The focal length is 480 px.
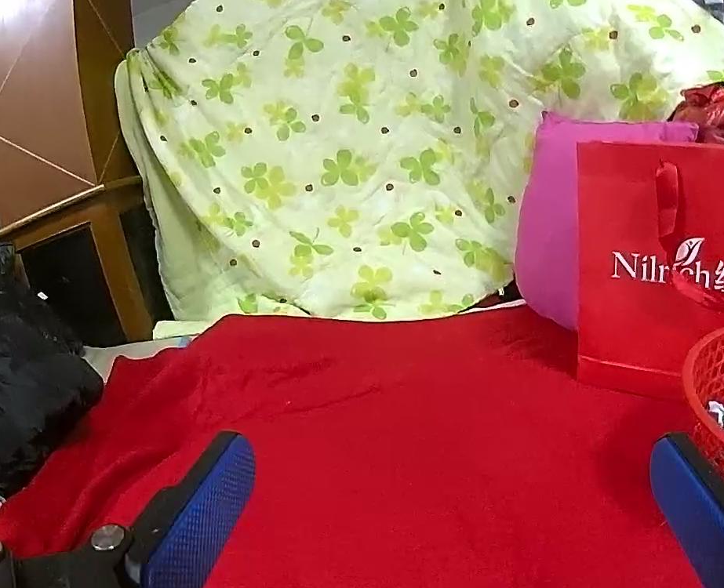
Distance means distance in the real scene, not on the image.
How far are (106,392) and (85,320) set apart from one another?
35.8 centimetres

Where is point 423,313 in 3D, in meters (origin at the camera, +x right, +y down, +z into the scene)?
(0.135, 0.044, 1.061)

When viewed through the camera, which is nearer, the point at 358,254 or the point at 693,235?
the point at 693,235

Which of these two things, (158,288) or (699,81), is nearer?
(699,81)

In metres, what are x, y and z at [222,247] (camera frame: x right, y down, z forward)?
(-0.365, -0.119, 1.213)

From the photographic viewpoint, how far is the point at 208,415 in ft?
2.548

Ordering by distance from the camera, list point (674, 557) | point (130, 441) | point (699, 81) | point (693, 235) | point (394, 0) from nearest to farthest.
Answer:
point (674, 557)
point (693, 235)
point (699, 81)
point (130, 441)
point (394, 0)

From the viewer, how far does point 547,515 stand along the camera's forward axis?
427 millimetres

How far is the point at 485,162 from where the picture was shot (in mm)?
1046

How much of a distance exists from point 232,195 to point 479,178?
59.8 cm

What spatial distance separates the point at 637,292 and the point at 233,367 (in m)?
0.668

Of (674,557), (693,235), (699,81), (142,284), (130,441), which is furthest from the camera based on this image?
(142,284)

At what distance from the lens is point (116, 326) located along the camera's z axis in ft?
3.691

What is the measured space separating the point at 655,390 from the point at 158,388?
2.560 feet

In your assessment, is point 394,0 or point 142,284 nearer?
point 394,0

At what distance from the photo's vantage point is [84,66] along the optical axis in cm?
95.3

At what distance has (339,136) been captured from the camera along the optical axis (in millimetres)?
1157

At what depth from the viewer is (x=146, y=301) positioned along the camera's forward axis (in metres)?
1.188

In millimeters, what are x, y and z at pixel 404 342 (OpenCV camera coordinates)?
(77, 88, 880)

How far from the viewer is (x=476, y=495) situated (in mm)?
487

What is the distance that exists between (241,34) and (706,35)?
107.0cm

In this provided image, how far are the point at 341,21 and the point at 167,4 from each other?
3.377 meters

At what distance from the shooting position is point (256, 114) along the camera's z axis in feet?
3.751
